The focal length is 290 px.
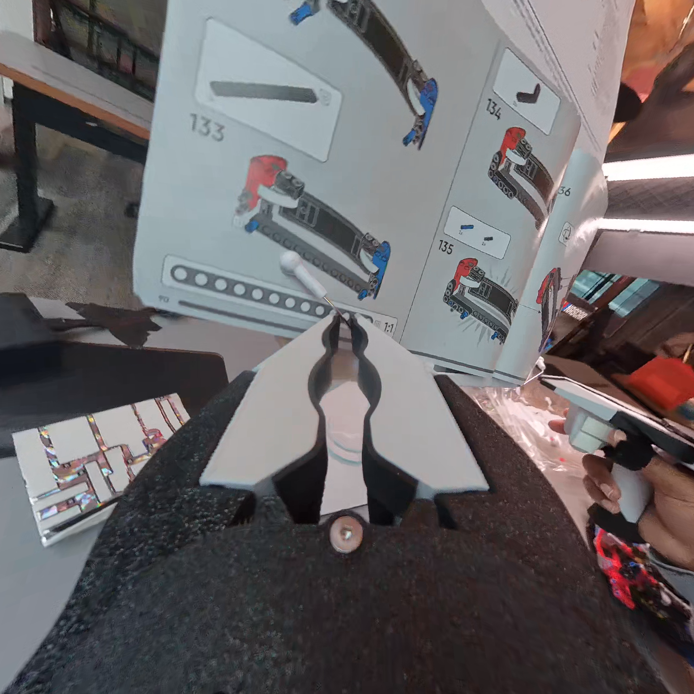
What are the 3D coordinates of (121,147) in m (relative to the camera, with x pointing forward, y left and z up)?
(1.133, 0.877, 0.776)

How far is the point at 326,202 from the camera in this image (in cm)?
13.9

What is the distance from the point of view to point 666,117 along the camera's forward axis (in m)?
2.933

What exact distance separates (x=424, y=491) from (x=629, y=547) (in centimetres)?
48.6

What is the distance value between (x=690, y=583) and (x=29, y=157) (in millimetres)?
2147

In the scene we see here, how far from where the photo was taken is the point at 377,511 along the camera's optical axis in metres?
0.280

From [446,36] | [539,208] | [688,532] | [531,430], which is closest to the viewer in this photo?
[446,36]

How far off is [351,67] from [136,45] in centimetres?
381.8

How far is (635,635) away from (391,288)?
0.481 meters

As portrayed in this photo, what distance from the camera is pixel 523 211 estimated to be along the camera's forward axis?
0.200 m

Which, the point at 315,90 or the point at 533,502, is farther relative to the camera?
the point at 315,90

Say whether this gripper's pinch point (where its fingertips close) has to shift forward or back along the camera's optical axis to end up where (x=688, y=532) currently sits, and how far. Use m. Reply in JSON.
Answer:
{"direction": "forward", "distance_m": 0.094}

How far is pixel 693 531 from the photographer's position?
245 millimetres

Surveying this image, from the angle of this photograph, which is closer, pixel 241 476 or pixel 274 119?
pixel 241 476

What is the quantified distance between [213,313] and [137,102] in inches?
72.21

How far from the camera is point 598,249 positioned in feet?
1.831

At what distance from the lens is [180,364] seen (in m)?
0.314

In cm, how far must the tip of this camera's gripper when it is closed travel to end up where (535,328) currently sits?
19.2

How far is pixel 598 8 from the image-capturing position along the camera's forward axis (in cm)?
24.5

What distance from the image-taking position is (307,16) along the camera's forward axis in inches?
4.58

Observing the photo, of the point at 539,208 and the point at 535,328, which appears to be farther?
the point at 535,328

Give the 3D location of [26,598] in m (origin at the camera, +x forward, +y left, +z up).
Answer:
(0.152, 0.167, -0.132)

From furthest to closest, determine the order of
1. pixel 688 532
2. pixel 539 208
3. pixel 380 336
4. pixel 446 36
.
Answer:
pixel 688 532 > pixel 539 208 > pixel 446 36 > pixel 380 336

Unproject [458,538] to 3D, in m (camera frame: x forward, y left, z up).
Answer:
(0.051, -0.020, -0.034)

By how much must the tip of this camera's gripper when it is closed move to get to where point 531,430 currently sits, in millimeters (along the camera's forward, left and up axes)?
(379, -337, -167)

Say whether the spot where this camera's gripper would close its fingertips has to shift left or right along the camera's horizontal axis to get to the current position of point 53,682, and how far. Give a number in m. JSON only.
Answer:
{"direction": "left", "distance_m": 0.039}

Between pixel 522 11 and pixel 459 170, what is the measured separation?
11.6 centimetres
